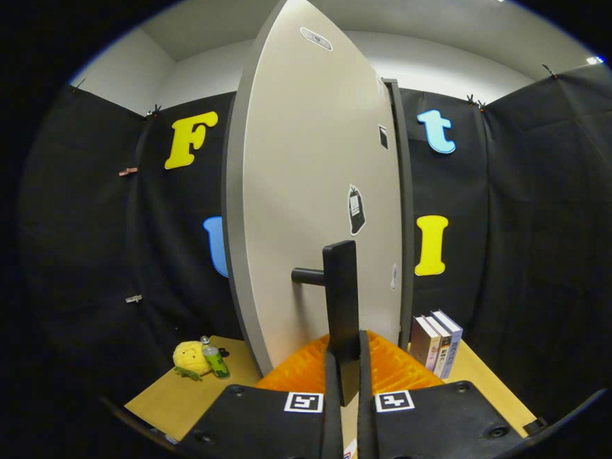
In camera coordinates, pixel (163, 222) has a depth of 92.3cm.
Measured point to point, pixel (446, 308) and pixel (217, 164) are 132.4cm apart.
The straight-line distance between pixel (163, 222) and pixel (454, 241) is 134.6cm.
In camera coordinates, pixel (217, 164) has a depth of 92.5cm.
